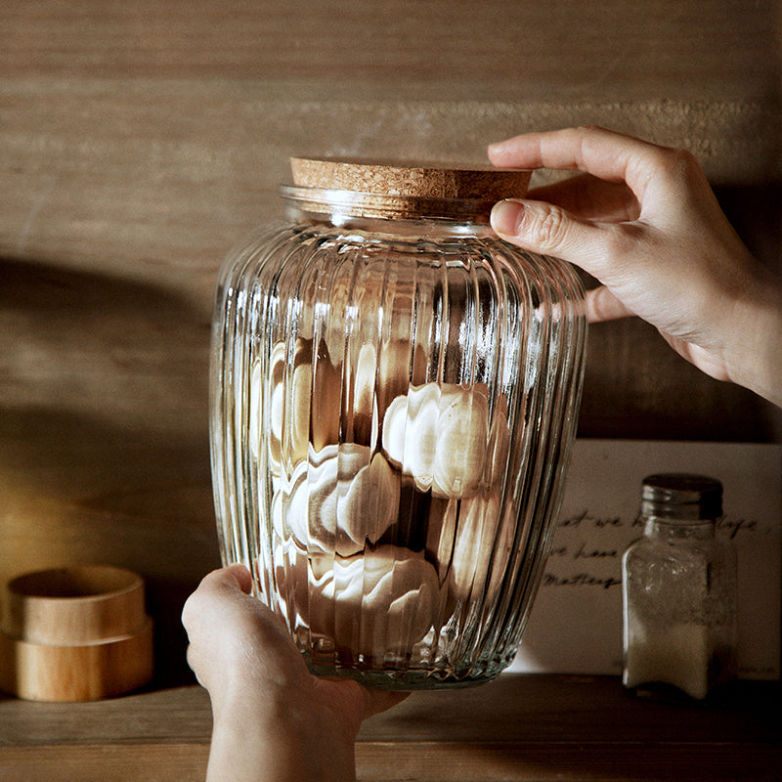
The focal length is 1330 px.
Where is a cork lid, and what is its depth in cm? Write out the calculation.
Position in the image: (410, 187)
Edge pixels: (294, 179), (525, 193)
Size in the image = √((525 - 294)² + (193 - 179)²) = 231 px
Physical size ≈ 10.5 cm
Distance = focal length × physical size / size in the image = 1330 × 10.5 / 231 = 60.5 cm
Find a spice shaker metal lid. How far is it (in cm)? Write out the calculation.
Position in the image: (681, 497)
Edge pixels: (641, 495), (721, 499)
Size in the image = √((721 - 641)² + (499 - 495)²) = 80 px
Physical size ≈ 4.2 cm
Distance = focal length × physical size / size in the image = 1330 × 4.2 / 80 = 69.8 cm
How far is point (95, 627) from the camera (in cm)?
70.2
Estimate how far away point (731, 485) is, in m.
0.756
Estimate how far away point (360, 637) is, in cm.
62.6
